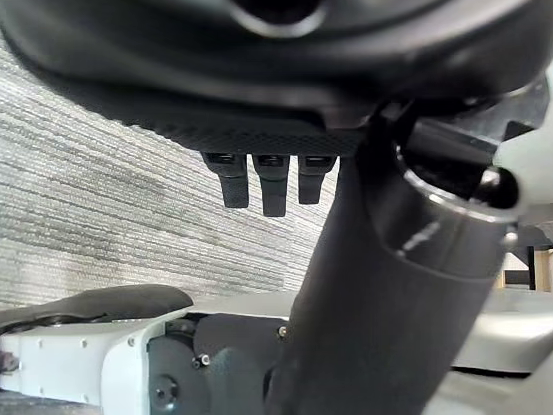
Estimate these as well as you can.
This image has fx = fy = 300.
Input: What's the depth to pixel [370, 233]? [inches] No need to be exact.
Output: 3 in
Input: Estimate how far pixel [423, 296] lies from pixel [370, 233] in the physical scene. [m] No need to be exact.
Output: 0.02 m
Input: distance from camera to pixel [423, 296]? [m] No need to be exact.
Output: 0.06 m
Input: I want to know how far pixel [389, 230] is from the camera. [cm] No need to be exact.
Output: 6 cm
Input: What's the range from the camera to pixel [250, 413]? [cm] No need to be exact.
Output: 12 cm
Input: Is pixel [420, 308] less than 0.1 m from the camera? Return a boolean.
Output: True
